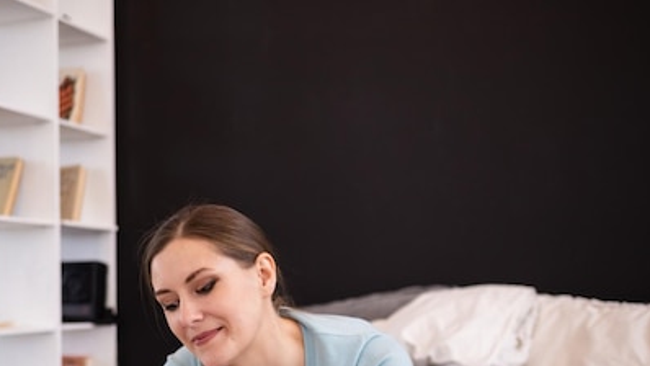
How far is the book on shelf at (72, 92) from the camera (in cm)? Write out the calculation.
Edges: (74, 68), (69, 121)
Actual size ≈ 21.5 cm
Size in pixels = √((74 − 69)² + (121 − 68)²) = 53 px
Focal length ≈ 990 px
Distance = focal length × actual size ÷ size in pixels = 990 × 21.5 ÷ 53 = 401.6 cm
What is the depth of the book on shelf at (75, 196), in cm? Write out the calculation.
Edges: (73, 165), (73, 221)
Actual size ≈ 22.6 cm
Size in pixels = 221 − 165 = 56 px
Distance = focal length × actual size ÷ size in pixels = 990 × 22.6 ÷ 56 = 399.5 cm
